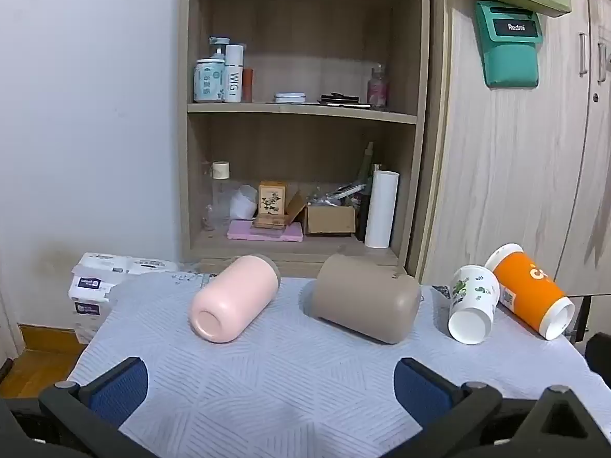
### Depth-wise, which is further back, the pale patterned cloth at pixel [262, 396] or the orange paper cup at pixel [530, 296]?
the orange paper cup

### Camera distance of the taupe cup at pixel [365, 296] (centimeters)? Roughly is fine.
~38 cm

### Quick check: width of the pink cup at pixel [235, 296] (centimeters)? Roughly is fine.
~6 cm

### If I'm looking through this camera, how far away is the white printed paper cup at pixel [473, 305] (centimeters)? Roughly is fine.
~38 cm

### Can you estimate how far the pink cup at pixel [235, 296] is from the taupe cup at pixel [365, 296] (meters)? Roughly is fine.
~0.13 m

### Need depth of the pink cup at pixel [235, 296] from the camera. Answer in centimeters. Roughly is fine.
~38 cm

